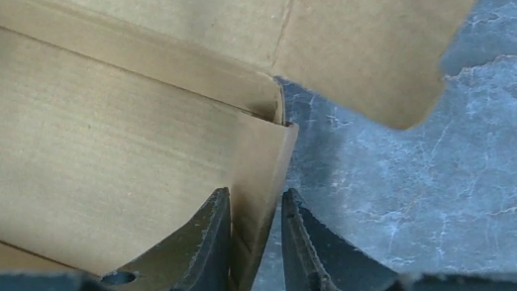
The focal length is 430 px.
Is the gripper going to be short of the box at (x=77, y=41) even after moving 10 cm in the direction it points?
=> no
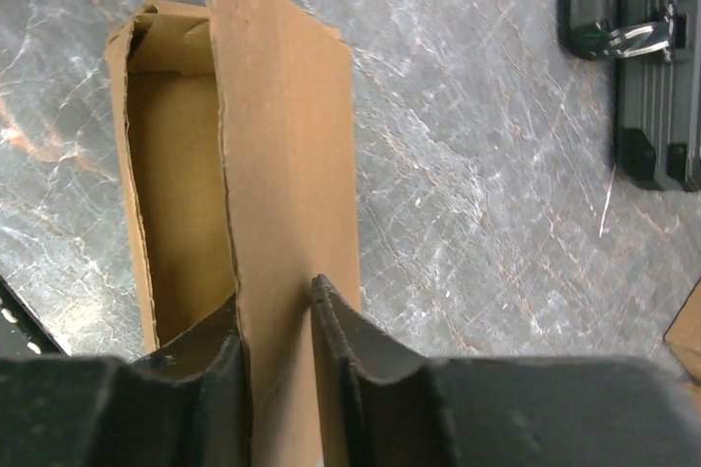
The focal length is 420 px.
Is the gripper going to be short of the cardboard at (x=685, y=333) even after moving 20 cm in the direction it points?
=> no
